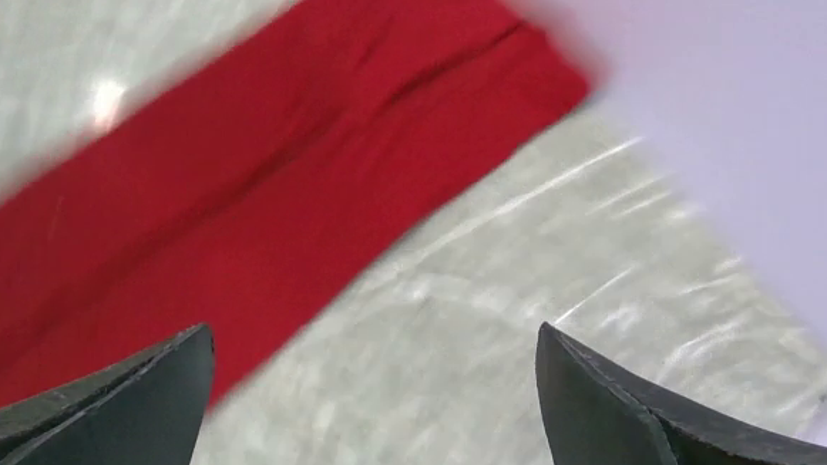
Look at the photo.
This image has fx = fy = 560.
tcp to the red cloth at (x=239, y=201) along the approach axis, how far
Answer in millimetres. Digits only. 269
Sideways adjustment for the red cloth at (x=239, y=201) (millimetres)? Digits only. Use signs: + is right. -126
